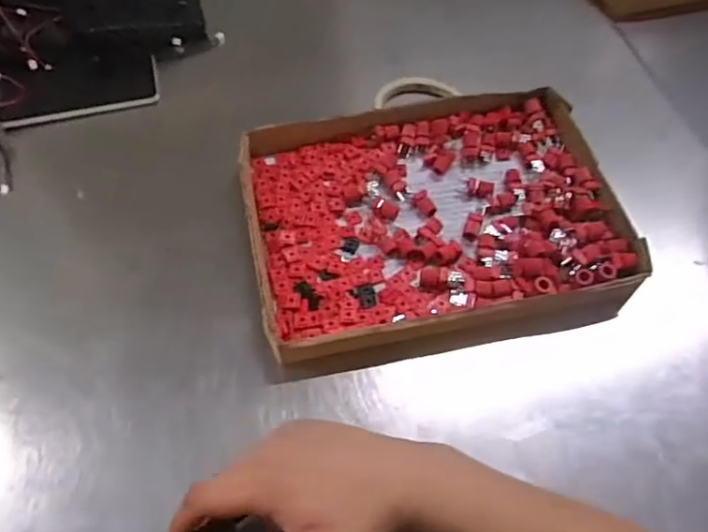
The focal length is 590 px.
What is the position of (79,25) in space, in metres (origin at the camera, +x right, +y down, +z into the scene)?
(-0.306, -0.268, 0.660)

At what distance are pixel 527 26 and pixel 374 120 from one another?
0.325m

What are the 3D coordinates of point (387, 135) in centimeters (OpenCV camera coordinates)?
(3.3, -12.8, 57.7)

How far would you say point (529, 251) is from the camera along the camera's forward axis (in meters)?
0.493

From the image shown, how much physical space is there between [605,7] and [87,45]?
0.608 metres

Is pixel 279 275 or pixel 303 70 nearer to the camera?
pixel 279 275

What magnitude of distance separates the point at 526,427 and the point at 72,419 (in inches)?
13.44

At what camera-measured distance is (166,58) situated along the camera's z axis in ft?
2.204

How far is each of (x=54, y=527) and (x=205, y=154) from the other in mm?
574

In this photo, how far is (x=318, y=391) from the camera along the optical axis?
453 mm

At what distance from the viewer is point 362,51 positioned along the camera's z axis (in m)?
0.827

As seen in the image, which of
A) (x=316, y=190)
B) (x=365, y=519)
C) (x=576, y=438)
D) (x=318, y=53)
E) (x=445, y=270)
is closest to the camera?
(x=365, y=519)

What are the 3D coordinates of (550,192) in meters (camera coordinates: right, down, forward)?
(0.181, -0.068, 0.543)

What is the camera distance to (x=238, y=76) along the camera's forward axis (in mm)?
860

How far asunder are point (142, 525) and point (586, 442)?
32.4cm

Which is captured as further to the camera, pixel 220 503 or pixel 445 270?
pixel 445 270

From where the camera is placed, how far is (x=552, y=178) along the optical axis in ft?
1.851

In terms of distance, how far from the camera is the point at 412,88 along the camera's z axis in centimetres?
63.7

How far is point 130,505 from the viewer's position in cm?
41.5

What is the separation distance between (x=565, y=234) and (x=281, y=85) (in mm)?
505

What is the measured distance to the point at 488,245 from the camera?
514 mm

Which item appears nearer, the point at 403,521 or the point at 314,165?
the point at 403,521

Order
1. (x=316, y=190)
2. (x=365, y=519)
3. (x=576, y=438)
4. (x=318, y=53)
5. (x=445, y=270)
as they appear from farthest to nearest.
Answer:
(x=318, y=53) > (x=316, y=190) > (x=445, y=270) > (x=576, y=438) > (x=365, y=519)
